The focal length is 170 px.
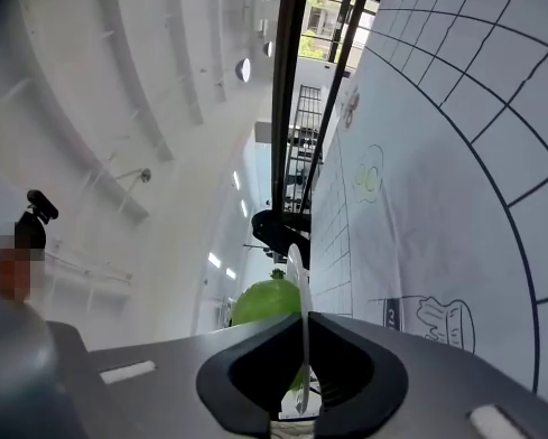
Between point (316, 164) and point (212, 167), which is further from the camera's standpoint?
point (212, 167)

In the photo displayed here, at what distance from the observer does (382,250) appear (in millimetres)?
210

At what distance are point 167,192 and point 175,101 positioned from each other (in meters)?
1.780

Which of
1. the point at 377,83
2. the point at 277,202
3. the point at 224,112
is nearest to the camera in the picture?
the point at 377,83

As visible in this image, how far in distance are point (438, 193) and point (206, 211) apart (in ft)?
10.514

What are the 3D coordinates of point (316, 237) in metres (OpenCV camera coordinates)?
(0.186, 0.082, 0.725)

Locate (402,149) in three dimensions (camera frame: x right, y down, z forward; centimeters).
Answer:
(17.3, -10.1, 18.3)

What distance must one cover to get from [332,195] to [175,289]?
2.806 metres

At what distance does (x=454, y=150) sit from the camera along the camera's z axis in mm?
98

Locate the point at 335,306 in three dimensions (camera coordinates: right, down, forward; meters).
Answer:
(0.143, 0.211, 0.360)

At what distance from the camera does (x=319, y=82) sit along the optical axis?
4.428 metres

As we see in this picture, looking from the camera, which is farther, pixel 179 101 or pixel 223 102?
pixel 223 102

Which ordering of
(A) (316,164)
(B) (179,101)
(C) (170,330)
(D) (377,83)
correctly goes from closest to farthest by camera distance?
(D) (377,83)
(A) (316,164)
(C) (170,330)
(B) (179,101)

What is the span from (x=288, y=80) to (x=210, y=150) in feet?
11.317

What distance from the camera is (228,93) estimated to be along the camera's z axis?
13.490 feet

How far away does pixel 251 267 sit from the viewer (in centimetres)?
550.9

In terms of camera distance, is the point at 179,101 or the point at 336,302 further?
the point at 179,101

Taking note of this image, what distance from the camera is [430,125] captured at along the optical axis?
128mm

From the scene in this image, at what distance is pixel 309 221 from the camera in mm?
1094

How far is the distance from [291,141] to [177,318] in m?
4.156

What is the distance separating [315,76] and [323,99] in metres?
0.830

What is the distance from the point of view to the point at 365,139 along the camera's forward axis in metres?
0.312

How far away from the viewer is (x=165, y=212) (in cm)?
287.3
